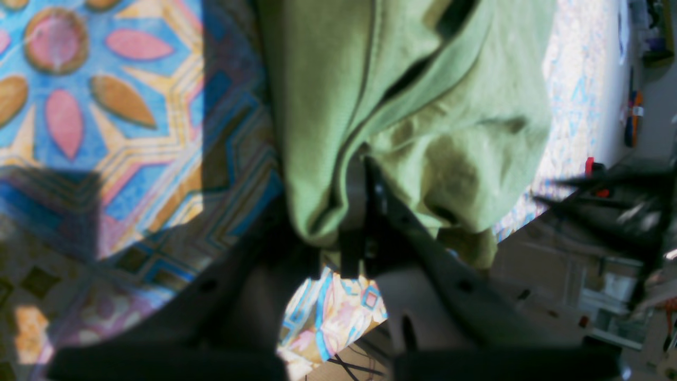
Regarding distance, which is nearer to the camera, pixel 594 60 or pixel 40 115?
pixel 40 115

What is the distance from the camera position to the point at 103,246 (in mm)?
90

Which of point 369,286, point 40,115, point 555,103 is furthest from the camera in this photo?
point 555,103

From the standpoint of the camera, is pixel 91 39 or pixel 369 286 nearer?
pixel 91 39

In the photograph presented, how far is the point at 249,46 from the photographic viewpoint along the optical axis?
0.360ft

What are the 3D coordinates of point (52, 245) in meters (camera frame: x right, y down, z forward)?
(-0.084, 0.015, 0.081)

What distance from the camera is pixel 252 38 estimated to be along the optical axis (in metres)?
0.110

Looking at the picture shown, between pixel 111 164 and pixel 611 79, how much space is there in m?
0.888

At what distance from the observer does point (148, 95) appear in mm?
91

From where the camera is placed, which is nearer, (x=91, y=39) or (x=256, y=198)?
(x=91, y=39)

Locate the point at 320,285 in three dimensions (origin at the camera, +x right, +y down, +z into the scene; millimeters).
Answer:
(-12, 48, 149)

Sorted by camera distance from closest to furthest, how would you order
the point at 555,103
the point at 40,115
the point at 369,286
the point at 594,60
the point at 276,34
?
the point at 40,115
the point at 276,34
the point at 369,286
the point at 555,103
the point at 594,60

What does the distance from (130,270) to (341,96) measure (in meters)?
0.092

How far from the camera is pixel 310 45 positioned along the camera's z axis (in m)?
0.095

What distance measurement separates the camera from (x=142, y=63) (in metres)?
0.089

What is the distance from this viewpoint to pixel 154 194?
9.6cm

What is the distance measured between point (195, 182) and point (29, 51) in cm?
5.4

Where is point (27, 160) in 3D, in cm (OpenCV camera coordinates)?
(-8.5, -0.9, 7.6)

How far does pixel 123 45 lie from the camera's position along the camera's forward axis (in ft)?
0.279

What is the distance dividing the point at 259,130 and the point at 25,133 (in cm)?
6.7

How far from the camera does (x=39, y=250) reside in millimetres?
80
